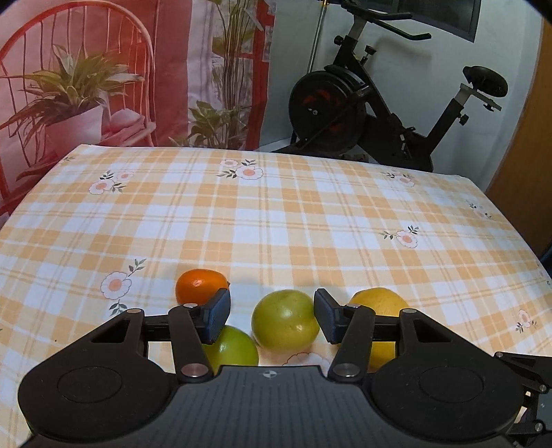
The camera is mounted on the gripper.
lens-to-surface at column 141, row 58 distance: 16.8 inches
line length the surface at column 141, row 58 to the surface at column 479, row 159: 57.3 inches
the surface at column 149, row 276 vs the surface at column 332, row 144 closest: the surface at column 149, row 276
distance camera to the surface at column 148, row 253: 9.0 inches
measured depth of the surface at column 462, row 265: 10.2 inches
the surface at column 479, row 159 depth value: 37.3 inches
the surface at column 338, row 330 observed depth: 4.0 inches
